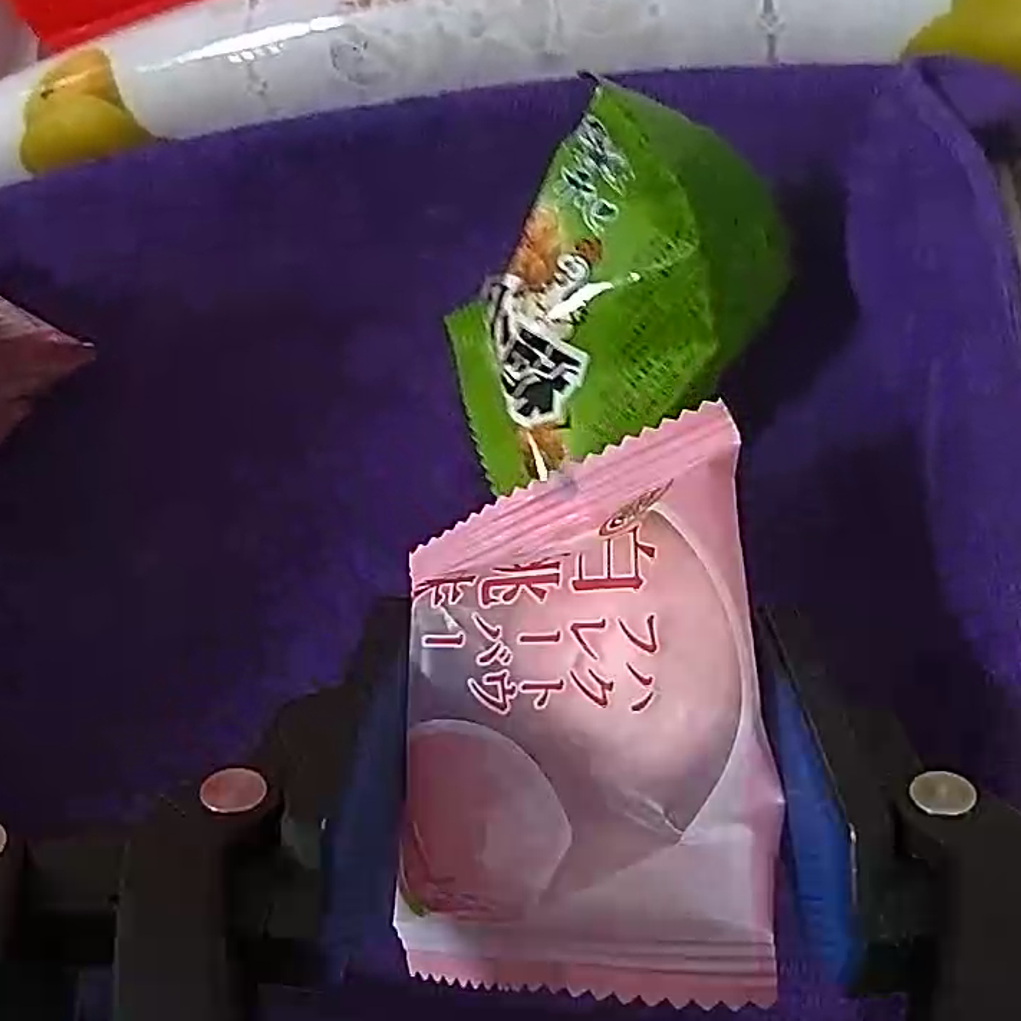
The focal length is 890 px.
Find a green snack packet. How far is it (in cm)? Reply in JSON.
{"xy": [645, 267], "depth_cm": 14.4}
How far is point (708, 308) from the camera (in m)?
0.146
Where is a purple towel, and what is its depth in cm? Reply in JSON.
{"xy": [175, 552], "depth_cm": 18.5}
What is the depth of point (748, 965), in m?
0.089
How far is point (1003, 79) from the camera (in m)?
0.163
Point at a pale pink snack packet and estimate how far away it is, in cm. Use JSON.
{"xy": [589, 779], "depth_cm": 9.7}
